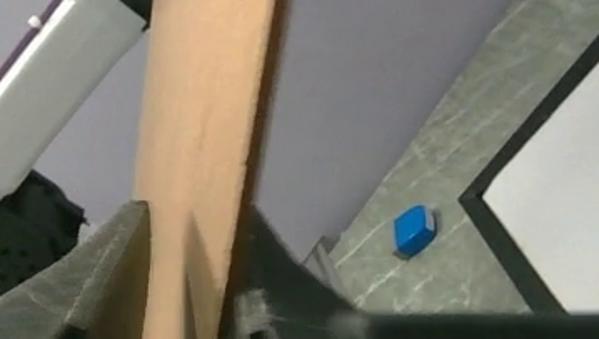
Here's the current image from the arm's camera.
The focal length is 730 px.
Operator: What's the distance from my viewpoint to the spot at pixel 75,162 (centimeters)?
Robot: It's roughly 84.8 centimeters from the lens.
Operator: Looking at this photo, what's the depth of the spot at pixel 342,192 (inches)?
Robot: Depth: 37.2 inches.
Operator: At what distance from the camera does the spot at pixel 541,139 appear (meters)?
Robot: Depth: 0.709 meters.
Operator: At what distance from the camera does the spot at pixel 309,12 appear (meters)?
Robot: Roughly 0.836 meters.
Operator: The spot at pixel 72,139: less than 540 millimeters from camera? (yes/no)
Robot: no
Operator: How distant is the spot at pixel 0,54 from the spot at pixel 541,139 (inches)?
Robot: I'd say 23.5 inches.
